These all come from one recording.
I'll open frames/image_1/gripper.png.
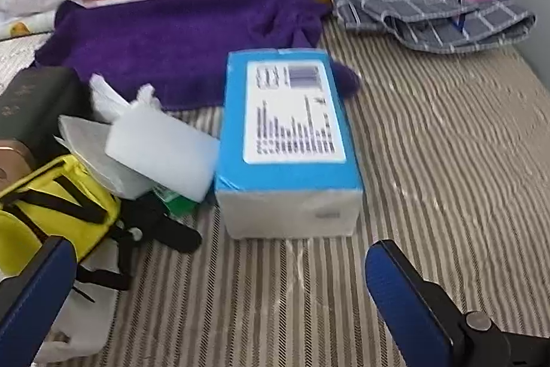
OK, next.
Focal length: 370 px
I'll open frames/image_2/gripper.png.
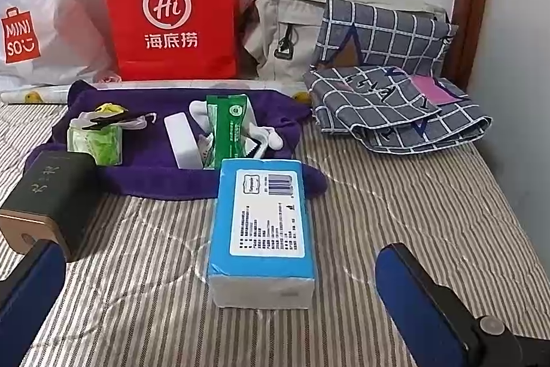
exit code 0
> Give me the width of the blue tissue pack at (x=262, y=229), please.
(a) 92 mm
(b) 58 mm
(a) 92 mm
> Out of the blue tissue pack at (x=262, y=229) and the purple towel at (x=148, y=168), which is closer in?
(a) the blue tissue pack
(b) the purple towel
(a) the blue tissue pack
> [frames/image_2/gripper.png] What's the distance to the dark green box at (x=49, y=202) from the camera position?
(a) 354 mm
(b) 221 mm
(a) 354 mm
